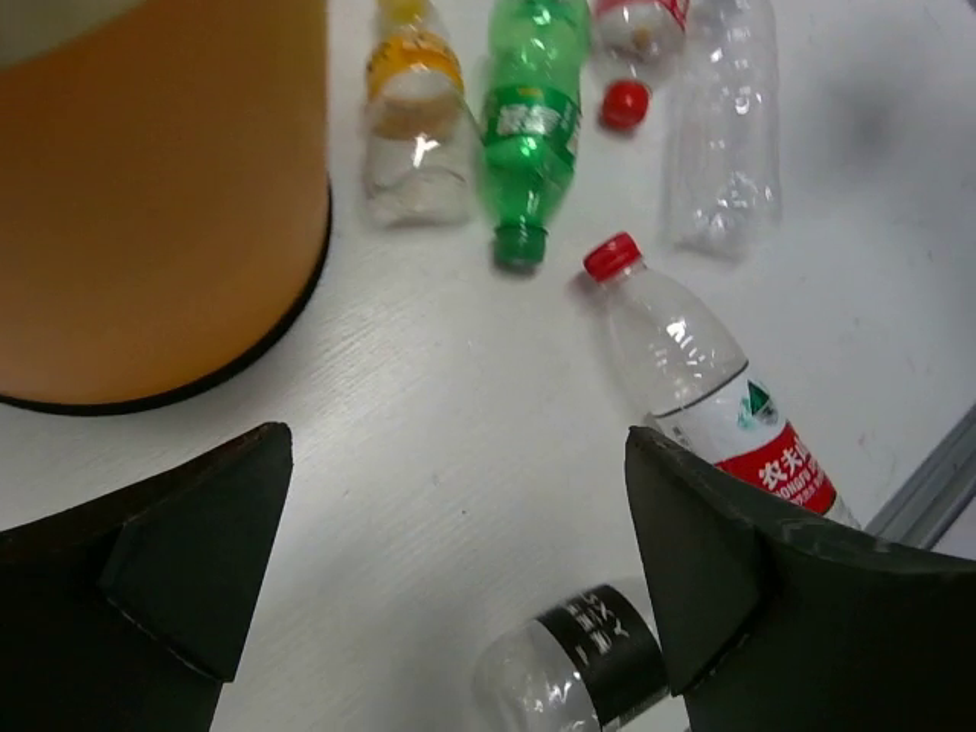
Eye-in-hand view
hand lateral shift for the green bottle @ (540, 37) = right by 0.040 m
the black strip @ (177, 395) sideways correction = left by 0.149 m
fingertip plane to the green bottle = 0.287 m
